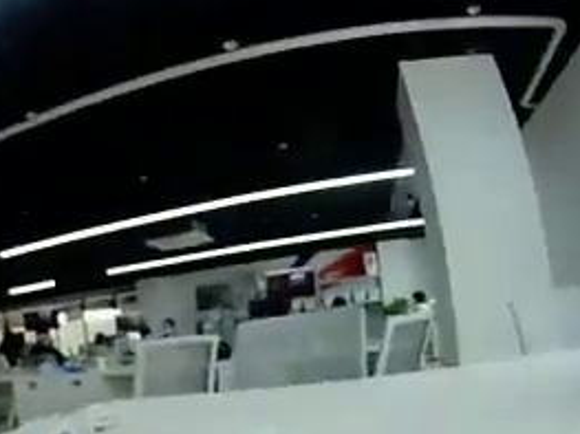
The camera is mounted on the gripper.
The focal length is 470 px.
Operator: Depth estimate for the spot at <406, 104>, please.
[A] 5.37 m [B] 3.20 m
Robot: B
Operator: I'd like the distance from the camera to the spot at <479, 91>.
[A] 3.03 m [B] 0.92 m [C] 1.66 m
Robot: A
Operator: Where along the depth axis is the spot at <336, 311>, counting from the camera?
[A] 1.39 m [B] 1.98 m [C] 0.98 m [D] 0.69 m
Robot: A
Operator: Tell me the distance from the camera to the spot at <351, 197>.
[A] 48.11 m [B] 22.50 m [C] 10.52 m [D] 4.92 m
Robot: D
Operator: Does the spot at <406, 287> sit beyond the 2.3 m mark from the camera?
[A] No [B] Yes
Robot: B
